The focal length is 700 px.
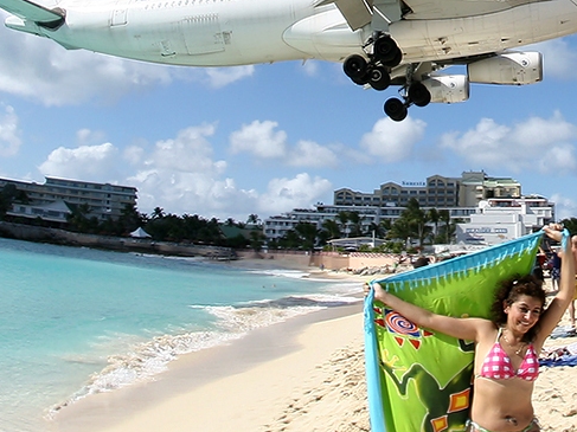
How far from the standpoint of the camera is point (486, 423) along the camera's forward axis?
407cm

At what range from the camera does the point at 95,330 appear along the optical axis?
27.9 metres

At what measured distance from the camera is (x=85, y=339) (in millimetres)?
25557

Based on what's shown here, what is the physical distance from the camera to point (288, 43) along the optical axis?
754 inches

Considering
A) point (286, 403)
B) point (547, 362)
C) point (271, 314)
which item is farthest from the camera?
point (271, 314)

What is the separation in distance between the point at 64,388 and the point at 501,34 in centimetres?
1302

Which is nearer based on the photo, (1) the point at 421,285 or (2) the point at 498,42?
(1) the point at 421,285

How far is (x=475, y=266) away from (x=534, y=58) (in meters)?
18.4

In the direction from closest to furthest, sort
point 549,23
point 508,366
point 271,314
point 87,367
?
point 508,366 < point 549,23 < point 87,367 < point 271,314

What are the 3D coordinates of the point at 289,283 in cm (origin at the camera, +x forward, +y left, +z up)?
(7482, -53, -675)

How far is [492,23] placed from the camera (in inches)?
638

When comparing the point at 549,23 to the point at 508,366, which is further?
the point at 549,23

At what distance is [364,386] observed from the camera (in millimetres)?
12417

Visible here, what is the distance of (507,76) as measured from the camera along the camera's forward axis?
2084cm

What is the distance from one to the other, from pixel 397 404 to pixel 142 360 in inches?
683

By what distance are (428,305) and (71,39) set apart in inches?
871

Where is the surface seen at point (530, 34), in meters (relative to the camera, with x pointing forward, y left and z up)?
(16.50, -6.06, 4.54)

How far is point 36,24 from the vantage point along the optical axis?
81.0 feet

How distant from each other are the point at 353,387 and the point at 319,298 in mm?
38629

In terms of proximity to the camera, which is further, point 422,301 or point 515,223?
point 515,223

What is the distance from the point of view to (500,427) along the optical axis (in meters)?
4.05

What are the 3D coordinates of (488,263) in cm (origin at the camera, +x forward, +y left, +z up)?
(428, -126, -29)

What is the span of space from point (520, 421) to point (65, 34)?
900 inches
